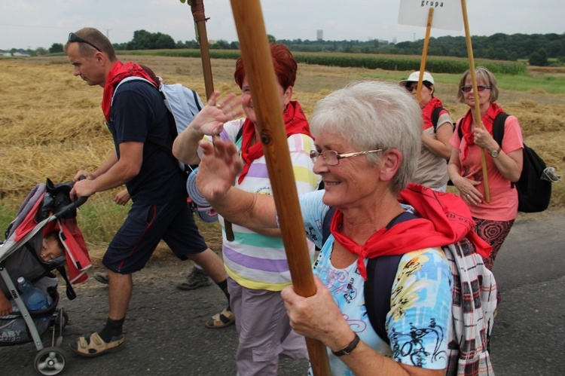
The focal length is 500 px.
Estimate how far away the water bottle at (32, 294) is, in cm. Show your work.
Edge pixels: (17, 283), (51, 306)
Real size ~ 24.3 cm
Apparent size = sqrt((51 - 17)**2 + (306 - 283)**2) = 41 px
Depth = focal length * real size / apparent size = 500 * 24.3 / 41 = 296.3 cm
